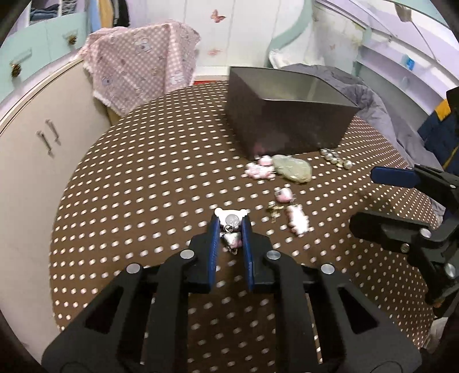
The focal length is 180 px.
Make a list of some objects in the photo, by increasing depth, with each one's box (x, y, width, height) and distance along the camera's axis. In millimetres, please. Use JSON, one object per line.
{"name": "dark brown box", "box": [226, 67, 133, 92], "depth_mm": 134}
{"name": "pale green stone", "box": [272, 155, 40, 28], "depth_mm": 164}
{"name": "pearl hair clip", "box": [320, 148, 33, 22], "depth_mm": 187}
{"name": "pink checkered cloth", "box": [77, 21, 123, 95], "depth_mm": 658}

